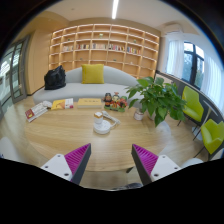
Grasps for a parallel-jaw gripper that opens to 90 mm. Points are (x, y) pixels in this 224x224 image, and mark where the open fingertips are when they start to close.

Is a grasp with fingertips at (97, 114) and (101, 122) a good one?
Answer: Yes

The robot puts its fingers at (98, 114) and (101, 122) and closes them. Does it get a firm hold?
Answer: Yes

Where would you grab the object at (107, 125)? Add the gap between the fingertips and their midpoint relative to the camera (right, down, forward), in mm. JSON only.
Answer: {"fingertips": [[93, 120], [104, 118]], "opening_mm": 64, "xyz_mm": [-73, 46, 489]}

